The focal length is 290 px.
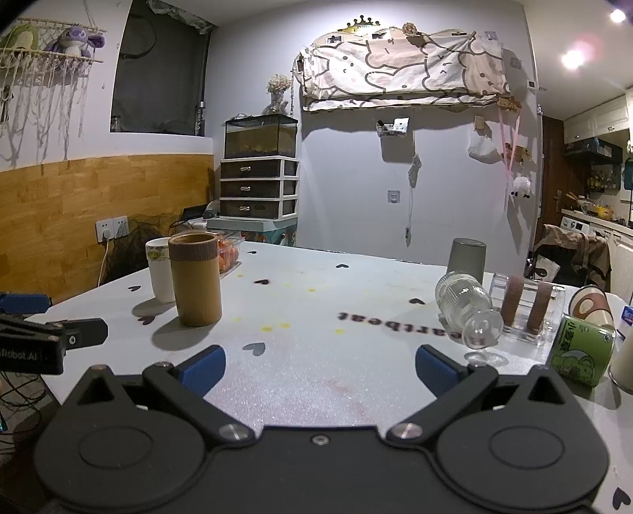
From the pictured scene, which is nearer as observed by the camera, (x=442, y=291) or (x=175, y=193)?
(x=442, y=291)

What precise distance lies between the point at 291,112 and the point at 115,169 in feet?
2.879

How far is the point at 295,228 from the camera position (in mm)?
1465

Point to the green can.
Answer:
[581, 350]

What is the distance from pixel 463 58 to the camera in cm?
91.3

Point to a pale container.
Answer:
(624,358)

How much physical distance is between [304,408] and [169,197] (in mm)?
1371

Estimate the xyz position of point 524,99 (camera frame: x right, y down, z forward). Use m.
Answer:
(0.861, -0.756, 0.876)

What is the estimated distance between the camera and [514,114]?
2.990 feet

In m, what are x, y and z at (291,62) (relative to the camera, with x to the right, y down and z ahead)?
(-0.163, -1.082, 1.214)

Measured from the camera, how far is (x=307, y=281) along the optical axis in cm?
57.4

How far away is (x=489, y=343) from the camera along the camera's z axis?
332mm

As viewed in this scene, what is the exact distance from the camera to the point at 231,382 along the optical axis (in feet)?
0.930

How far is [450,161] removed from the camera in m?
1.115

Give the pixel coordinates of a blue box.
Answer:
(628, 315)

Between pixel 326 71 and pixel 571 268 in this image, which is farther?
pixel 326 71

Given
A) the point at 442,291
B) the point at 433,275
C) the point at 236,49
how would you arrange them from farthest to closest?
1. the point at 236,49
2. the point at 433,275
3. the point at 442,291

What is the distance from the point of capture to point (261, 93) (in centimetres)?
131.7

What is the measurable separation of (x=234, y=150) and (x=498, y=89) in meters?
1.232

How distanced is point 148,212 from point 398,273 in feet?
3.785
